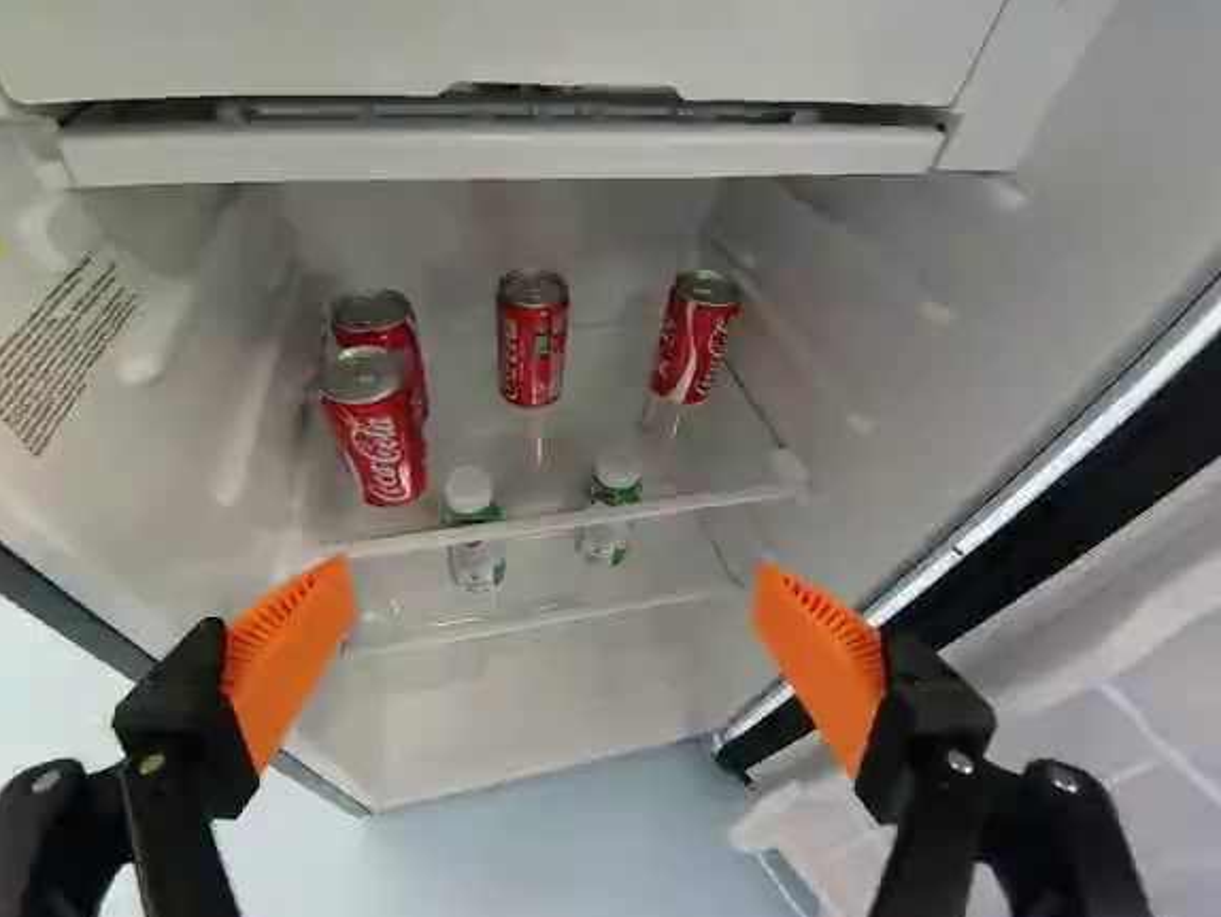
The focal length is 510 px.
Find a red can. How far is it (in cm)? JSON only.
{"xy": [532, 298], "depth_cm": 37.8}
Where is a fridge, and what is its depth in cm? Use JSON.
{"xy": [939, 141], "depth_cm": 21.5}
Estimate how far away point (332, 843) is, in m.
0.528
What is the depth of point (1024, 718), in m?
0.229
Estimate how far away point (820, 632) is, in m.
0.140
